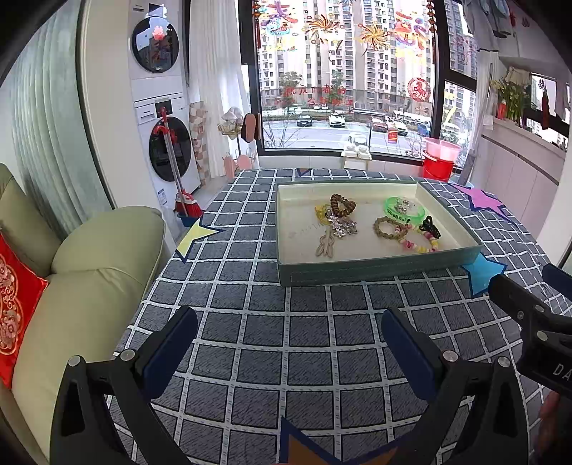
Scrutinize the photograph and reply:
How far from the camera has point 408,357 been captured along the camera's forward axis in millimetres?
74

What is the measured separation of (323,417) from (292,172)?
48.2 cm

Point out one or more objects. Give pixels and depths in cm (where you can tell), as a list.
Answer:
- braided bracelet (390,227)
- brown coil hair tie (342,204)
- green bangle (404,211)
- beige sofa (89,272)
- shallow grey-green tray (375,274): 23.4 cm
- black hair clip (430,227): 28.4 cm

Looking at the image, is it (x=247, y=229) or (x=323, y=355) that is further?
(x=247, y=229)

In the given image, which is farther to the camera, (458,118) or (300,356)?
(458,118)

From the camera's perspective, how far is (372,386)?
0.146 m

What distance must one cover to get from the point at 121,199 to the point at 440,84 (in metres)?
2.535

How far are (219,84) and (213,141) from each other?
0.538 m

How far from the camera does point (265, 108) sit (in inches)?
70.87

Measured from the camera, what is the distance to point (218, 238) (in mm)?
316

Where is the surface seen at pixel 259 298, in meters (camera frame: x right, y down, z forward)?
(-0.031, 0.058, 0.228)

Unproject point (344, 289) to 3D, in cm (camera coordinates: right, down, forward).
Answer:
(6.2, 4.9, 23.2)

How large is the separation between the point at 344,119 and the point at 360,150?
1.177 ft

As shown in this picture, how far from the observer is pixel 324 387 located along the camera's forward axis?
0.151 meters

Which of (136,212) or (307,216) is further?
(136,212)

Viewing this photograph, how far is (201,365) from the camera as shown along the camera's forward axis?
0.168 m

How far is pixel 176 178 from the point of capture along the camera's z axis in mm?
1130

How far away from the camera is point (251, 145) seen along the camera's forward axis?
183.8cm
